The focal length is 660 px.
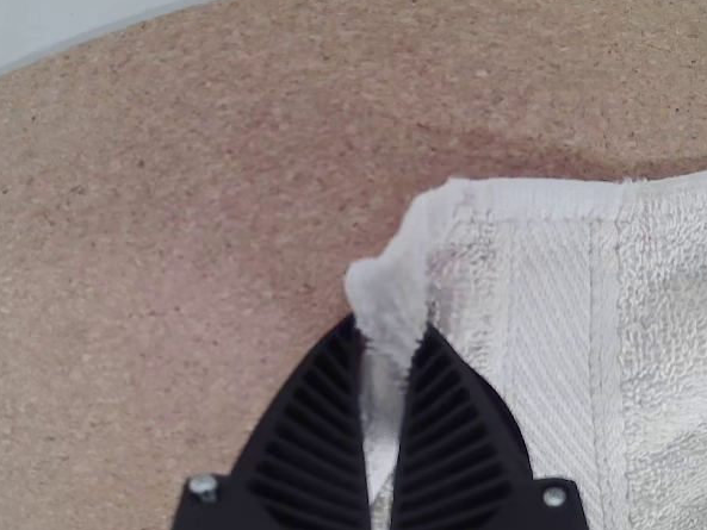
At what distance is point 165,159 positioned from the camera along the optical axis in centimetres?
12.2

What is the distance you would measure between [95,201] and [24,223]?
1.9 centimetres

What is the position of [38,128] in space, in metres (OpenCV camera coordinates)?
(-0.068, -0.029, 0.122)

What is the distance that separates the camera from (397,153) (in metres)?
0.12

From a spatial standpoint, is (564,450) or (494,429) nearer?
(494,429)

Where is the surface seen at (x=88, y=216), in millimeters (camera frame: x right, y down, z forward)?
(-54, -10, 123)

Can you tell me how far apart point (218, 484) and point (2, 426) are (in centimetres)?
6.7

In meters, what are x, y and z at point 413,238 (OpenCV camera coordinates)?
(0.011, -0.005, 0.121)

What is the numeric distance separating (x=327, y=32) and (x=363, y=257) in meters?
0.04

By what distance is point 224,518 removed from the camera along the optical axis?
8.8 centimetres

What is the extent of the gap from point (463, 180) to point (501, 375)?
0.04 metres

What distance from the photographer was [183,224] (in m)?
0.12

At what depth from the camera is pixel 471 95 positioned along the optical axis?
0.12 m

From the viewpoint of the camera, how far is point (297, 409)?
0.11 m

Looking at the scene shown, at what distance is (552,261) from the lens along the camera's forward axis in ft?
0.41

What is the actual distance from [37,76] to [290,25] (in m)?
0.06

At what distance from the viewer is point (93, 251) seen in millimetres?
123

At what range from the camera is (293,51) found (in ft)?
0.40

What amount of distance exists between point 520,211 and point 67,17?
0.11 meters
